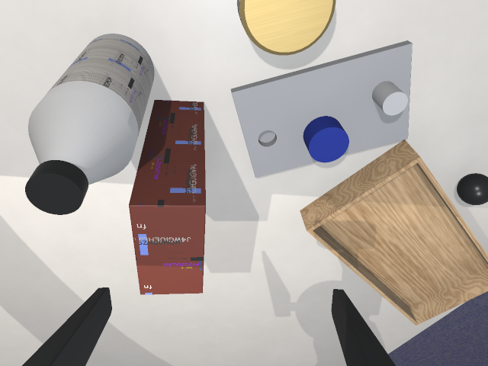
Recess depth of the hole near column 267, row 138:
0.4 inches
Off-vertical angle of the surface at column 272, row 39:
90°
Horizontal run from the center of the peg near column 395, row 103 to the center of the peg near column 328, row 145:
3.1 inches
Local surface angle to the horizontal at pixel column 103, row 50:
90°
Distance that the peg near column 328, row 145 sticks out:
1.0 inches
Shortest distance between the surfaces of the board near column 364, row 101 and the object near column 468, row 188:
4.5 inches
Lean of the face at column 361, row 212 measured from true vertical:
90°
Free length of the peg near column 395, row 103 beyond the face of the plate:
1.2 inches
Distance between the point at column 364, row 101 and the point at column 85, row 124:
11.6 inches
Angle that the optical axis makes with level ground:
53°
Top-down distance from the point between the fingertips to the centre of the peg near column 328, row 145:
6.2 inches
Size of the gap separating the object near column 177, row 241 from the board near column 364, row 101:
1.3 inches
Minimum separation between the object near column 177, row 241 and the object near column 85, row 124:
0.4 inches
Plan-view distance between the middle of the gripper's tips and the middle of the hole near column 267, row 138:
4.5 inches
